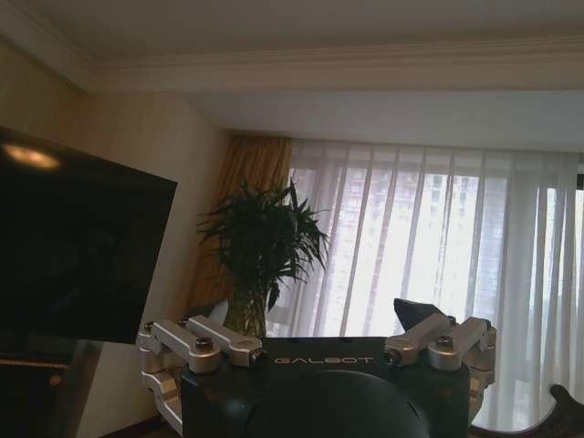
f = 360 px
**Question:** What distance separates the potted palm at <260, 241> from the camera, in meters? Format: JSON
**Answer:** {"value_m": 1.88}

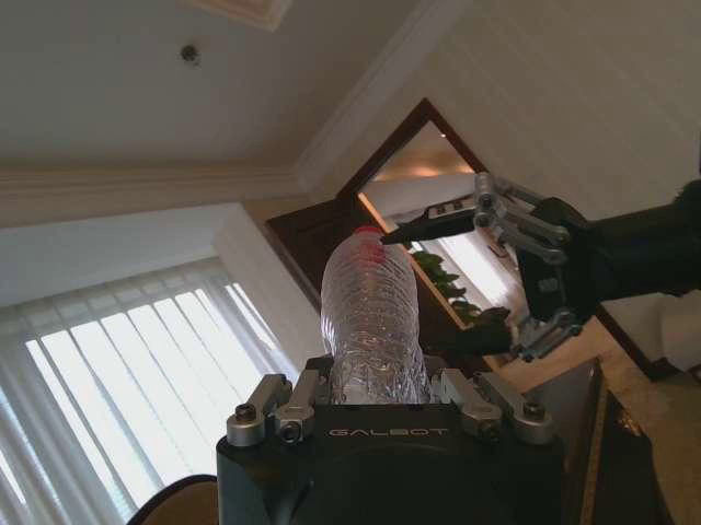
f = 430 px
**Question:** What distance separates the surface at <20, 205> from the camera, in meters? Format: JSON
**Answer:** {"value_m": 1.70}

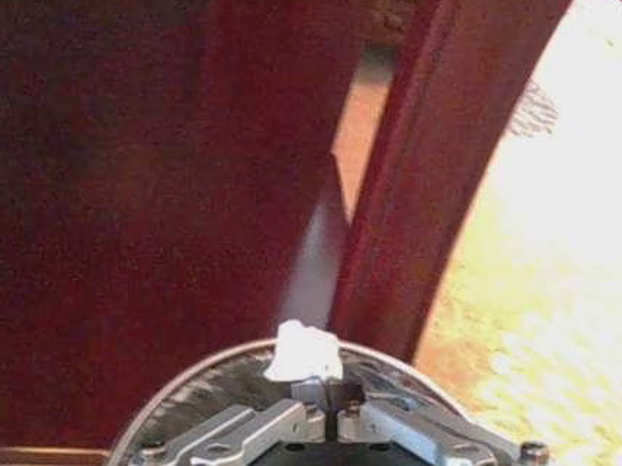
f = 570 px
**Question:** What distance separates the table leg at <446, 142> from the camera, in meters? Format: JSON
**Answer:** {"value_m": 0.33}

